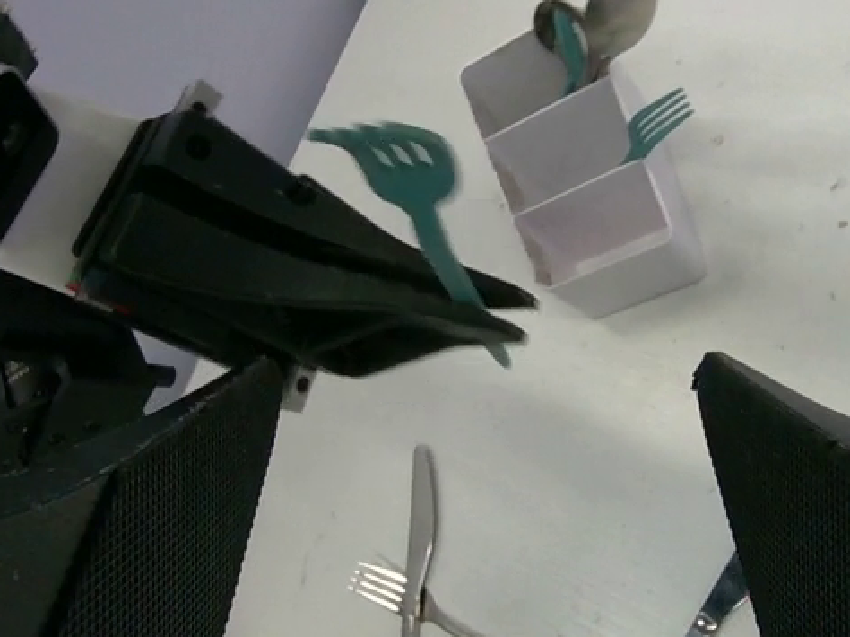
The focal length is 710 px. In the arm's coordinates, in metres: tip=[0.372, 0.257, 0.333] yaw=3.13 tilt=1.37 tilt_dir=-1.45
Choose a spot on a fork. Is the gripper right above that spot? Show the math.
Fork: at (377, 582)
Where the gripper would land: (808, 512)
Gap right in the picture ≈ -0.312 m
Gap up in the picture ≈ -0.029 m
Picture right, in the arm's axes = (cos(yaw), sin(yaw)) = (cos(3.13), sin(3.13)) = (-1.000, 0.012)
Picture up, in the arm's axes = (-sin(yaw), cos(yaw)) = (-0.012, -1.000)
Move = gap right · picture right + gap up · picture up = -0.312 · (-1.000, 0.012) + (-0.029) · (-0.012, -1.000) = (0.312, 0.025) m
Target = tip + move = (0.372, 0.257) + (0.312, 0.025) = (0.684, 0.282) m
Distance to move = √(0.312² + 0.025²) = 0.313 m
Lined up (within 0.02 m)? 0.313 ≥ 0.02, so no
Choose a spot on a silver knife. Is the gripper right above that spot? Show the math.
Silver knife: at (424, 519)
Where the gripper would land: (808, 512)
Gap right in the picture ≈ -0.267 m
Gap up in the picture ≈ 0.014 m
Picture right, in the arm's axes = (cos(yaw), sin(yaw)) = (cos(3.13), sin(3.13)) = (-1.000, 0.012)
Picture up, in the arm's axes = (-sin(yaw), cos(yaw)) = (-0.012, -1.000)
Move = gap right · picture right + gap up · picture up = -0.267 · (-1.000, 0.012) + 0.014 · (-0.012, -1.000) = (0.267, -0.017) m
Target = tip + move = (0.372, 0.257) + (0.267, -0.017) = (0.639, 0.240) m
Distance to move = √(0.267² + (-0.017)²) = 0.268 m
Lined up (within 0.02 m)? 0.268 ≥ 0.02, so no
